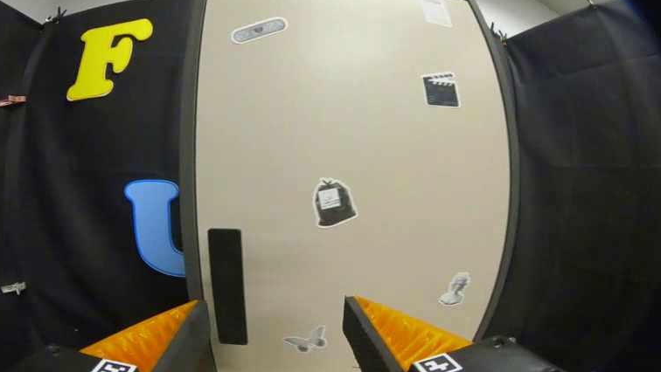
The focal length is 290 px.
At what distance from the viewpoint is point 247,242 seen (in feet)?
0.784

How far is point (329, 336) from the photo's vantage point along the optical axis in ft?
0.834

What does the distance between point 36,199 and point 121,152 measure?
33.0 cm

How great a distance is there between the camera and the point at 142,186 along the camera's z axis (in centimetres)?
59.4

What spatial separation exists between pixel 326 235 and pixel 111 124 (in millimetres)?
685

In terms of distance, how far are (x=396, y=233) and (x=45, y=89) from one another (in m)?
1.003

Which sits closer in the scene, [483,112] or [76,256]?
[483,112]

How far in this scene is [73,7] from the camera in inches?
19.38

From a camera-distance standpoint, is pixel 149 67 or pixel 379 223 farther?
pixel 149 67

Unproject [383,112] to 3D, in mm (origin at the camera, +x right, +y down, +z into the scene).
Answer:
(50, -76, 250)

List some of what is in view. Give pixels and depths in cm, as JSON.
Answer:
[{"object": "shoe cabinet", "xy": [347, 145], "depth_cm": 24.7}, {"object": "black vertical handle", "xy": [227, 286], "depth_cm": 23.6}]

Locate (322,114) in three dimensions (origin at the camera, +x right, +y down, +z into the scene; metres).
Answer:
(-0.006, -0.071, 0.244)

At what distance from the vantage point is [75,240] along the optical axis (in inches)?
20.43

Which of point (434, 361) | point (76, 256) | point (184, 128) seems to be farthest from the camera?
point (76, 256)

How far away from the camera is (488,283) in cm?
27.2

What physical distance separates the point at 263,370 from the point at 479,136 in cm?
36.3

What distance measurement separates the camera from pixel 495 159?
26.5 centimetres

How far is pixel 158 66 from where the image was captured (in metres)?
0.596
